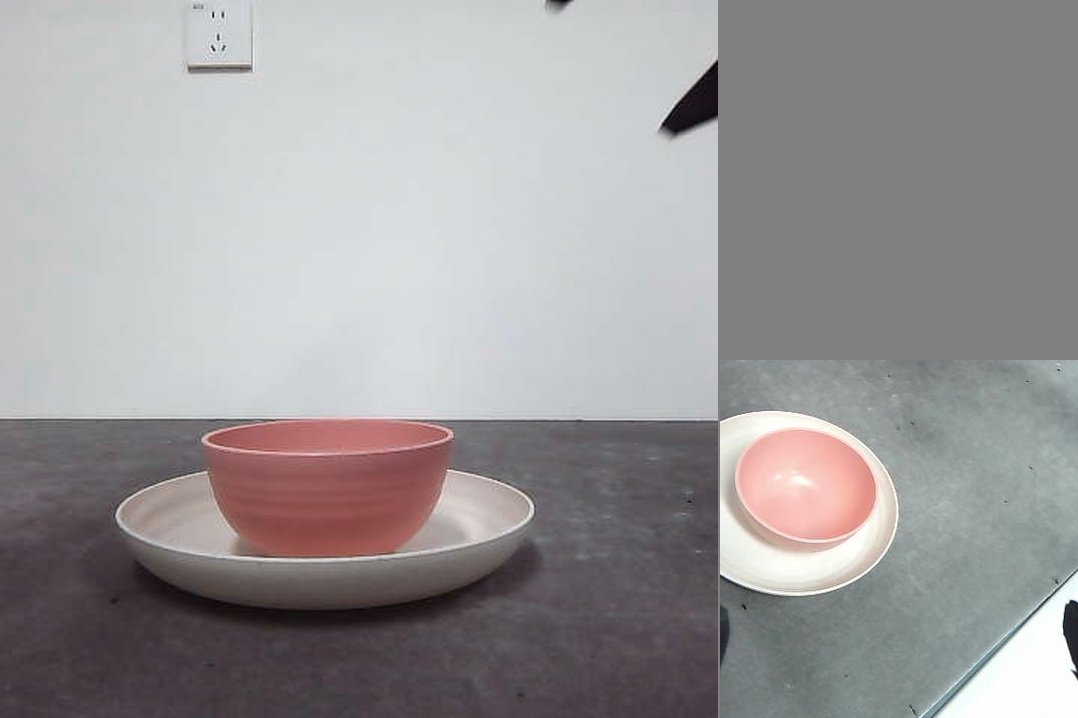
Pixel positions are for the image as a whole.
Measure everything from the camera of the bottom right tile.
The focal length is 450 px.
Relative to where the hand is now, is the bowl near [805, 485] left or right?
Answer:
Left
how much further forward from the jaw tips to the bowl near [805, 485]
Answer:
31.9 centimetres
